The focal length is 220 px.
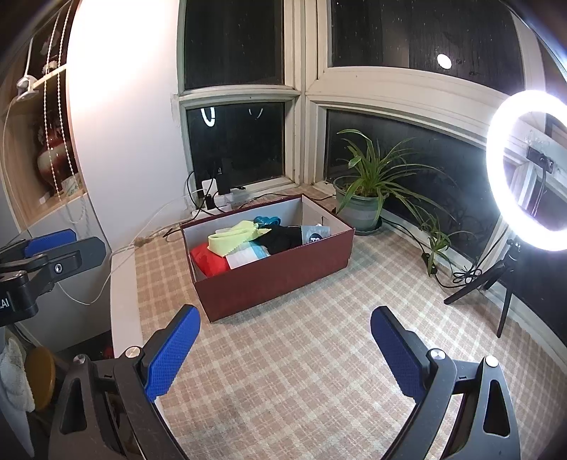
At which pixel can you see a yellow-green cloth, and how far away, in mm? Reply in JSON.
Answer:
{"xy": [230, 237], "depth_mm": 362}

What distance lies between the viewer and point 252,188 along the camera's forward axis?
0.767 metres

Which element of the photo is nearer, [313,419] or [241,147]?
[313,419]

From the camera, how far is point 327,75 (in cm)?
52.5

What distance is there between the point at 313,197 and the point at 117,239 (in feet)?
2.162

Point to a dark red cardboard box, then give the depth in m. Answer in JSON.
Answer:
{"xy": [276, 280], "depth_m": 0.374}

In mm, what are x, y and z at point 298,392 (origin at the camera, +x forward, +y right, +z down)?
(255, 20, 206)

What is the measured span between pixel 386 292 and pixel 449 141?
0.402 metres

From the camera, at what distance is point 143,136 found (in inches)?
16.98

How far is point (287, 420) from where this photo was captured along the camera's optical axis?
0.220 metres

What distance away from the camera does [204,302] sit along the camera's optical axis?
0.319 meters

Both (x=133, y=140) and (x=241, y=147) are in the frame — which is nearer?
(x=133, y=140)

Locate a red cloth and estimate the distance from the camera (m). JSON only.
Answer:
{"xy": [209, 260], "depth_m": 0.350}

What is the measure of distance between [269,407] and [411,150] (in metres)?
0.634

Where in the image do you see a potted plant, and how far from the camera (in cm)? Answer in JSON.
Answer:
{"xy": [365, 202], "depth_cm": 50.0}

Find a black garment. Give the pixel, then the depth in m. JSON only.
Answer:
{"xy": [280, 237], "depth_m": 0.398}

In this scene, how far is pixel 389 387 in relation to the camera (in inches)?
9.68

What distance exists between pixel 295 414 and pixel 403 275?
366mm

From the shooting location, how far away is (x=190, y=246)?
17.45 inches

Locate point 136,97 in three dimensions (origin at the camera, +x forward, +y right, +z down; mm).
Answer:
(362, -373, -373)

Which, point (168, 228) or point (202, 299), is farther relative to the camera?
point (168, 228)

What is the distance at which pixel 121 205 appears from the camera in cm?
48.1

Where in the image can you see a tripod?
[506,272]
